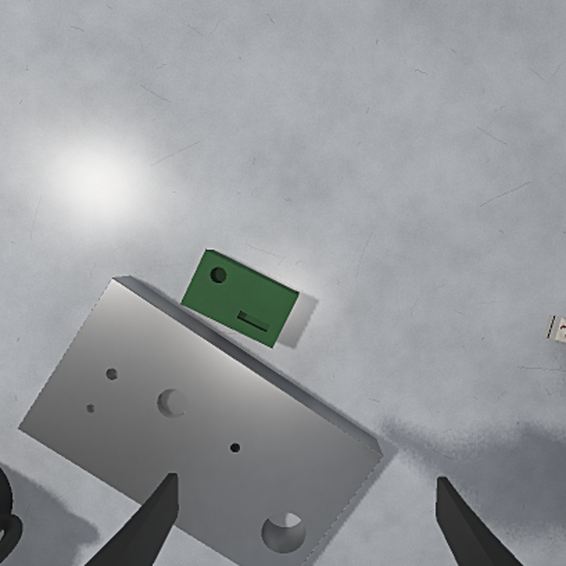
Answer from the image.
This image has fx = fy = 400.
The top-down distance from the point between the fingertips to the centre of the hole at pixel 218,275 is 3 inches.
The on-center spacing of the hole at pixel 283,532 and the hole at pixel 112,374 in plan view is 6 inches.
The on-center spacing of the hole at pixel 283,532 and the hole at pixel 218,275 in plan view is 7 inches.
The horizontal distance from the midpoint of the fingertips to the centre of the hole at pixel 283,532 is 4 inches.
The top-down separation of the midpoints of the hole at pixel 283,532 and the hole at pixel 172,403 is 4 inches.
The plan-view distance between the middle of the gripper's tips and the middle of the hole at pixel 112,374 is 5 inches.
